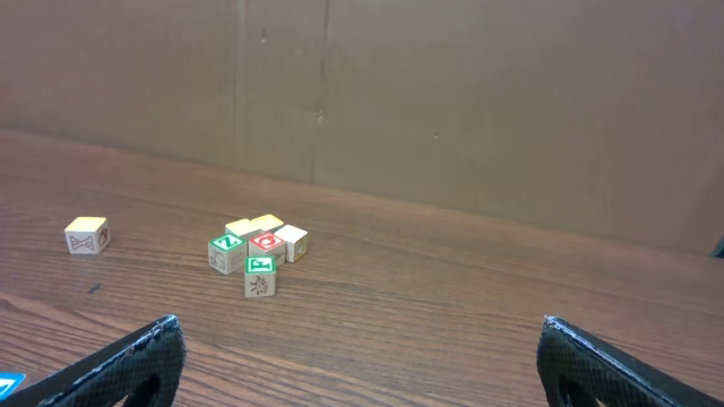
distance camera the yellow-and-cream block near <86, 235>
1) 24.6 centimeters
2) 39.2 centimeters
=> 2) 39.2 centimeters
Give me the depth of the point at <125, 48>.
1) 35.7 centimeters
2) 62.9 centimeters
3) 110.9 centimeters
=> 2) 62.9 centimeters
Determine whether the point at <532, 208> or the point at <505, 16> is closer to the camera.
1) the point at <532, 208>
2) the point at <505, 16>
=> 2) the point at <505, 16>
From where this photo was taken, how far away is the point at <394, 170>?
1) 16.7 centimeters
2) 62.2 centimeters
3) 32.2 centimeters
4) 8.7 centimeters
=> 2) 62.2 centimeters
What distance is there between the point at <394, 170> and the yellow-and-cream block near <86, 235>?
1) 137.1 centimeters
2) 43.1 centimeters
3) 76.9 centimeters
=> 2) 43.1 centimeters
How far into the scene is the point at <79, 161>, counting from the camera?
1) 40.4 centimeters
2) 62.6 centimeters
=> 2) 62.6 centimeters
